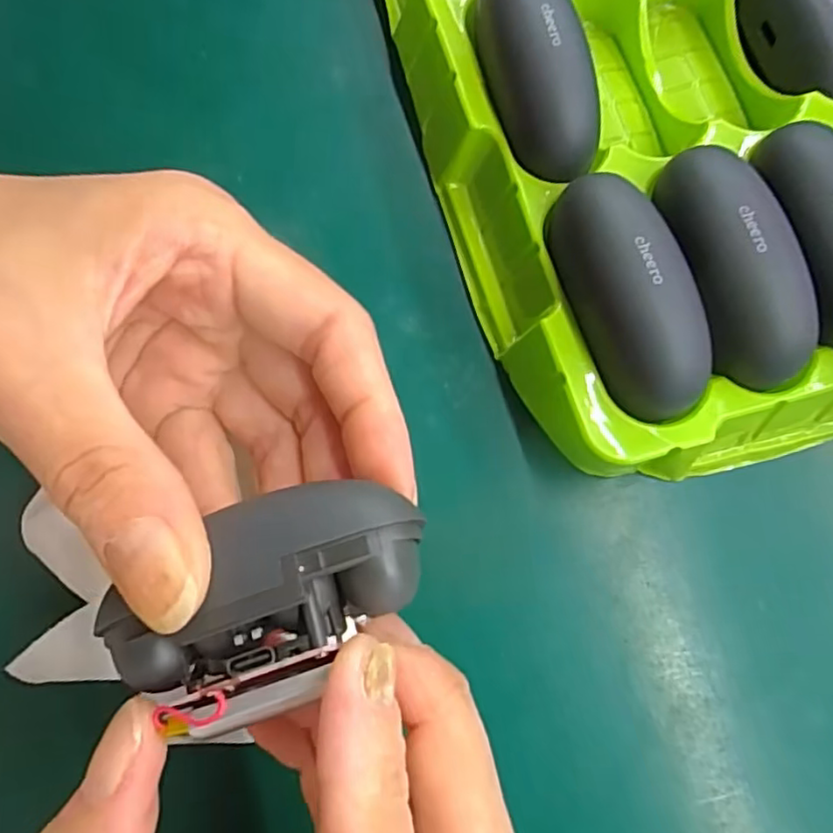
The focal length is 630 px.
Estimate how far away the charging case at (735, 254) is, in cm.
16.2
